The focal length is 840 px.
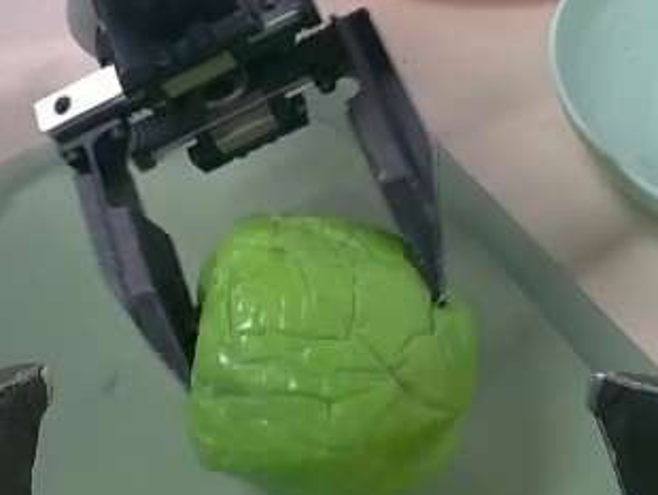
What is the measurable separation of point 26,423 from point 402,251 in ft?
0.418

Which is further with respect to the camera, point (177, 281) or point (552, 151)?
point (552, 151)

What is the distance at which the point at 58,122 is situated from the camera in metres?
0.199

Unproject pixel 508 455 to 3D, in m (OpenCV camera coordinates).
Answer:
(0.045, 0.053, 0.215)

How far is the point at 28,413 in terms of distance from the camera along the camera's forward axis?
0.289ft

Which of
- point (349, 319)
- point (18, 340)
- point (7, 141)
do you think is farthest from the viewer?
point (7, 141)

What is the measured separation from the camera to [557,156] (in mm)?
295

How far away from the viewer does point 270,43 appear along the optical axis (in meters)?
0.207

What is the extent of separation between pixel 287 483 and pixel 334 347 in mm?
36

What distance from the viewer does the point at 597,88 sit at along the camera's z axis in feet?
1.008

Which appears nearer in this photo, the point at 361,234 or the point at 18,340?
the point at 361,234

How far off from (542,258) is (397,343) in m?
0.090

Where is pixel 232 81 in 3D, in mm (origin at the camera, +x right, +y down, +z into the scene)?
(-24, -41, 211)

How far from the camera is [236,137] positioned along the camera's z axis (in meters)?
0.224

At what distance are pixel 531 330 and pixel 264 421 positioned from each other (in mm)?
91

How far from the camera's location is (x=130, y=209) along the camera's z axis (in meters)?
0.205

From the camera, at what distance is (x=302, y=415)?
0.187 meters

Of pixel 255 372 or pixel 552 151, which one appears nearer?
pixel 255 372

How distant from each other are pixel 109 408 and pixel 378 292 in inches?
3.64

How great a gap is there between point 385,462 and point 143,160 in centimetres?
9.8

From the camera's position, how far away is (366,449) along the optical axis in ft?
0.614

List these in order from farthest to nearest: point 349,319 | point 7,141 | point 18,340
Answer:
1. point 7,141
2. point 18,340
3. point 349,319

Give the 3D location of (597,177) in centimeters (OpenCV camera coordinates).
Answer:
(8.8, -2.3, 28.7)
